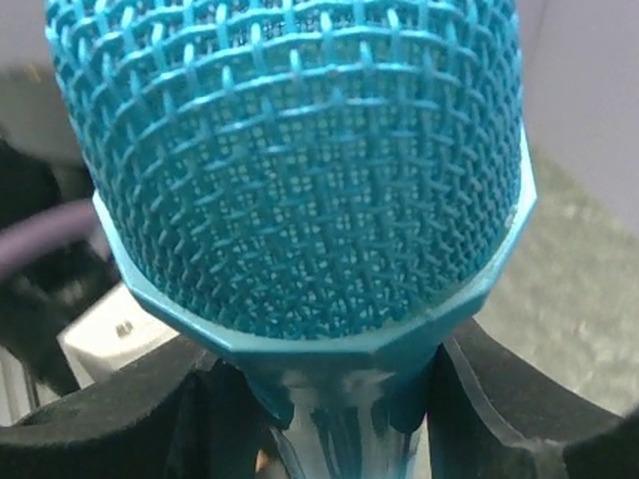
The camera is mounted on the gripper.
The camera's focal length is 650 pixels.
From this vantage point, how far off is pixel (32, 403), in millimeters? ~680 millimeters
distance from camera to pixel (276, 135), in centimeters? ~5.9 centimeters
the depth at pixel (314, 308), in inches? ~2.9 inches
